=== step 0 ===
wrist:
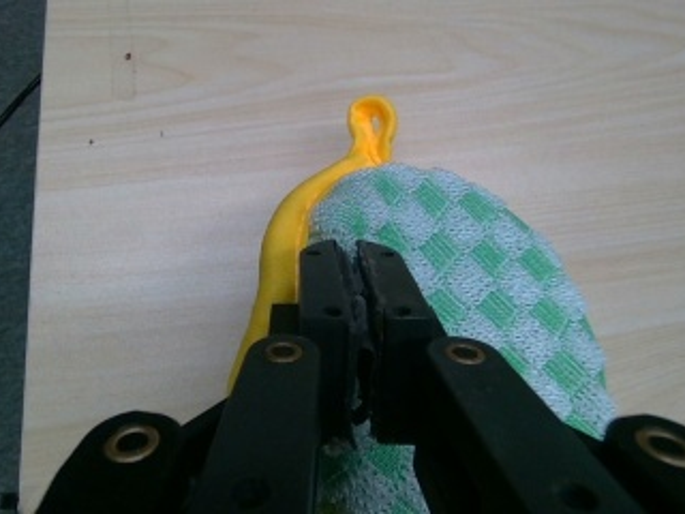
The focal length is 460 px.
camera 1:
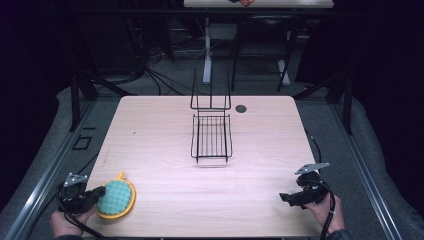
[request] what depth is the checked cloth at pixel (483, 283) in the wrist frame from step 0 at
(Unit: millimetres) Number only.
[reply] 131
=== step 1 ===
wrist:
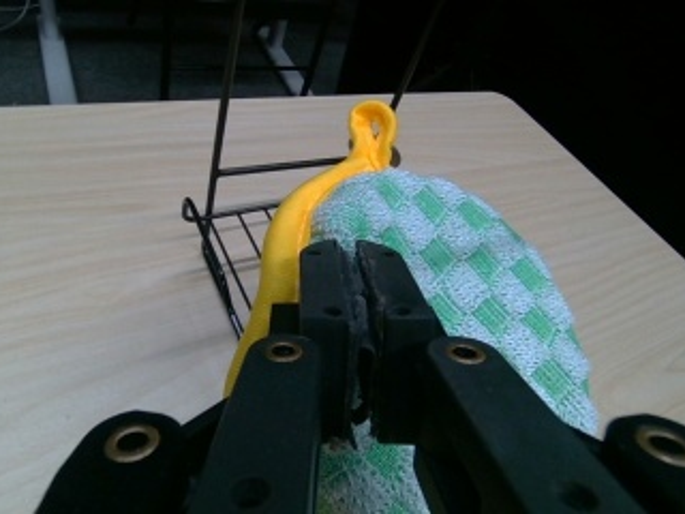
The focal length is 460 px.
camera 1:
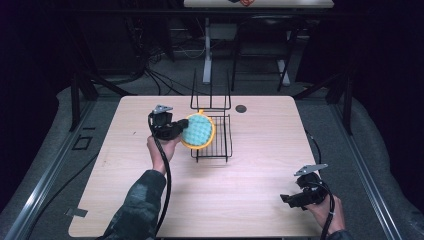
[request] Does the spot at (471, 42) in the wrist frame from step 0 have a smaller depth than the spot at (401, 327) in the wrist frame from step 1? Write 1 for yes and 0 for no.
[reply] 0
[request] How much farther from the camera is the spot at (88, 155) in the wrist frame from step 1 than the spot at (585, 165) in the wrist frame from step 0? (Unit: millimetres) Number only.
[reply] 110
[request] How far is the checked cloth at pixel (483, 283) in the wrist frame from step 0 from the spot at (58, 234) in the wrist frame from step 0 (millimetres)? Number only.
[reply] 141
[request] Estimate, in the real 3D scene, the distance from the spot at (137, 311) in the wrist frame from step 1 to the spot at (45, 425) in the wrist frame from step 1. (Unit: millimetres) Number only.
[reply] 72
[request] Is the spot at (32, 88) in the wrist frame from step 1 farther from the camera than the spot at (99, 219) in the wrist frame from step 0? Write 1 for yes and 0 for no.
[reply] 1
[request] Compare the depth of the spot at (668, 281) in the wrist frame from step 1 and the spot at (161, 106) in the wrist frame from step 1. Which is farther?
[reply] spot at (668, 281) in the wrist frame from step 1
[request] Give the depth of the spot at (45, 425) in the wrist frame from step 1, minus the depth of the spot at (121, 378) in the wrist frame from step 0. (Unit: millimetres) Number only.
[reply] 62
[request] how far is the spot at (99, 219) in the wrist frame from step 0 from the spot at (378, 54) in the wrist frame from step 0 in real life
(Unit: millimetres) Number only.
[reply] 138
